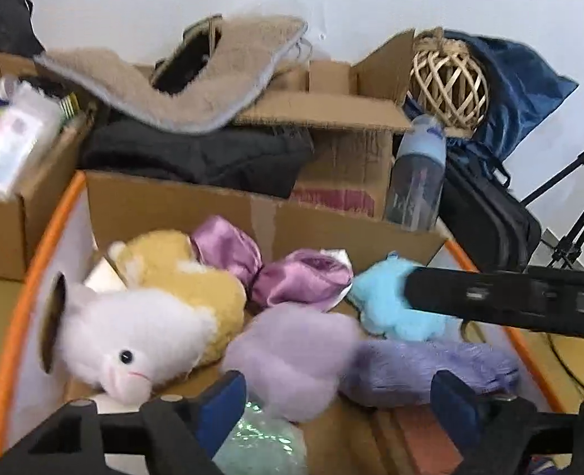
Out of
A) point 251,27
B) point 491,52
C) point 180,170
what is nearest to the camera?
point 180,170

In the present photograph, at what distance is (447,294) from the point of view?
0.469 feet

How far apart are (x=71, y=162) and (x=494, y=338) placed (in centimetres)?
39.0

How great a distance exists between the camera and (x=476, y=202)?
1.560 ft

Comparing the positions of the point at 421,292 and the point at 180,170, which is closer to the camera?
the point at 421,292

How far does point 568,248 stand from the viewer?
86.7 cm

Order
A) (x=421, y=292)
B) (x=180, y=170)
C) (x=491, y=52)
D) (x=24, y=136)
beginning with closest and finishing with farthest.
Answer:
(x=421, y=292) → (x=24, y=136) → (x=180, y=170) → (x=491, y=52)

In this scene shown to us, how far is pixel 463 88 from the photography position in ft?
2.341

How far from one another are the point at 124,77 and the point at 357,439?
1.314 ft

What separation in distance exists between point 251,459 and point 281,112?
13.24 inches

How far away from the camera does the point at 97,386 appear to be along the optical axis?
0.599 ft

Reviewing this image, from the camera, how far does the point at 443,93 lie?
70.7cm

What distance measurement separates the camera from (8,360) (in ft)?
0.458

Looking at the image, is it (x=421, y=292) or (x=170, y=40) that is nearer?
(x=421, y=292)

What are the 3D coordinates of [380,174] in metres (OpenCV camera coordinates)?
(0.110, -0.081, 0.515)

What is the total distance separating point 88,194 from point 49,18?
2.046 feet

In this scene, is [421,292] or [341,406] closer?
[421,292]

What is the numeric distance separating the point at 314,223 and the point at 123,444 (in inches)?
10.60

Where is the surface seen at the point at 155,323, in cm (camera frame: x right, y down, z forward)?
(-7.0, 4.2, 20.0)

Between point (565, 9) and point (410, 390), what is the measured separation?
1064 millimetres

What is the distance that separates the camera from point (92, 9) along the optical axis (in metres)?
0.644

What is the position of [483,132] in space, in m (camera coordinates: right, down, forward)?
(0.369, -0.213, 0.736)

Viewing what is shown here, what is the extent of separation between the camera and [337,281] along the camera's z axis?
0.300 meters
